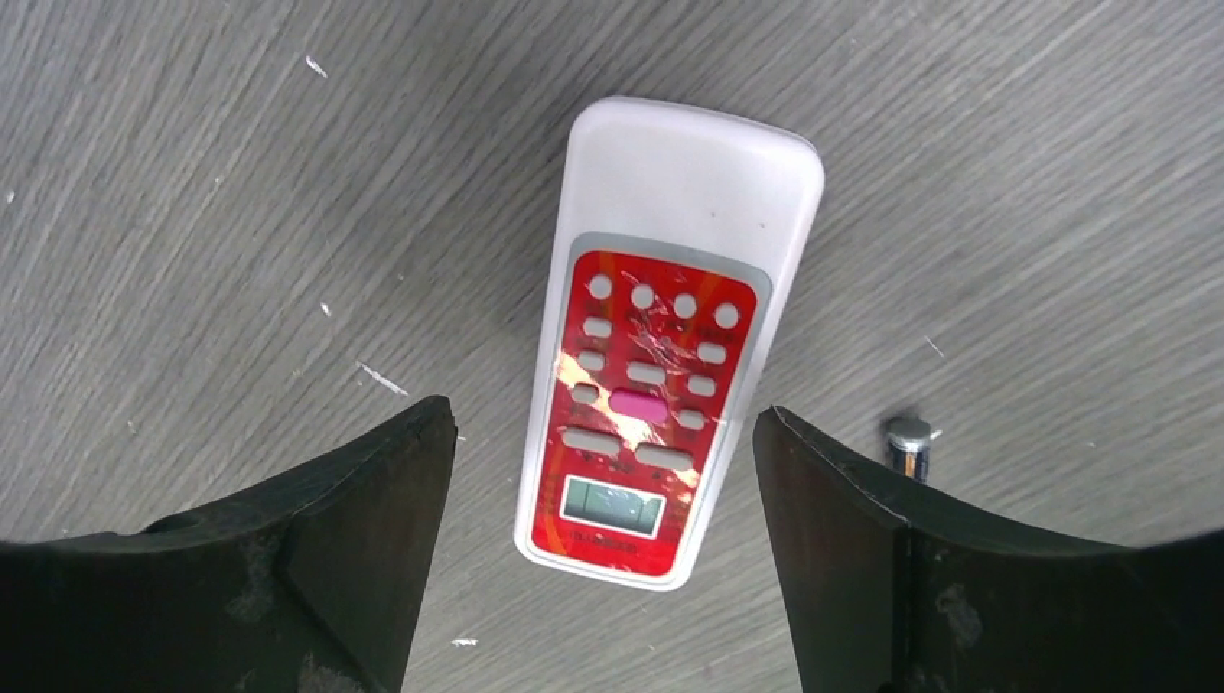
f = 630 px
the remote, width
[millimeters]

53

